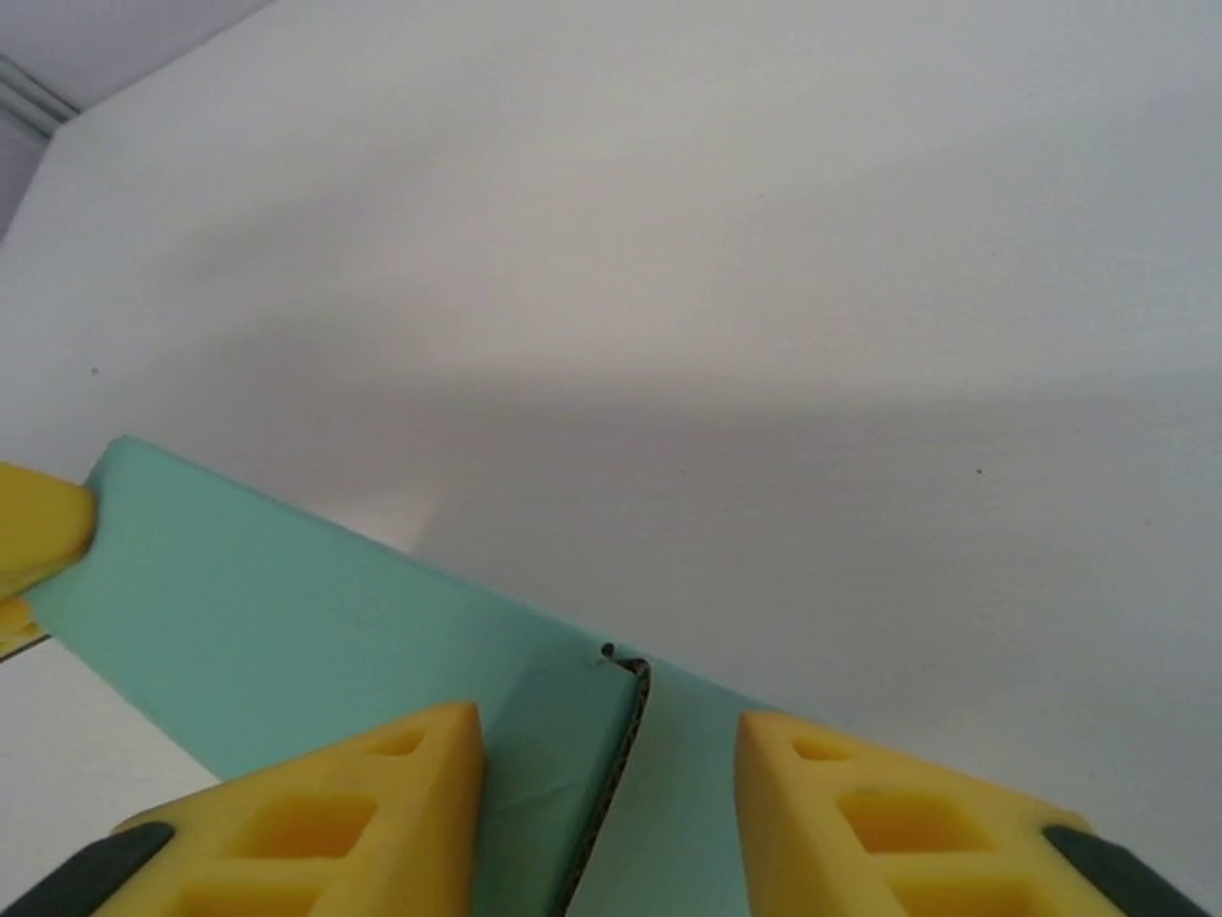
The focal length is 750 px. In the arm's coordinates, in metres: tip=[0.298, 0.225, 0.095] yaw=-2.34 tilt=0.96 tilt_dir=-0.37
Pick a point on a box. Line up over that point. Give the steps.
Box: pixel (289, 612)
Spot straight below the gripper: (622, 741)
Gap right in the picture: about -0.065 m
Gap up in the picture: about 0.023 m
Picture right, in the arm's axes = (cos(yaw), sin(yaw)) = (cos(-2.34), sin(-2.34)) = (-0.696, -0.718)
Picture up, in the arm's axes = (-sin(yaw), cos(yaw)) = (0.718, -0.696)
Move = gap right * picture right + gap up * picture up = -0.065 * (-0.696, -0.718) + 0.023 * (0.718, -0.696) = (0.062, 0.031) m
New position = tip + move = (0.298, 0.225) + (0.062, 0.031) = (0.360, 0.256) m
Length of the move = sqrt(0.062^2 + 0.031^2) = 0.069 m
Already lined up (within 0.02 m)? 0.069 >= 0.02, so no
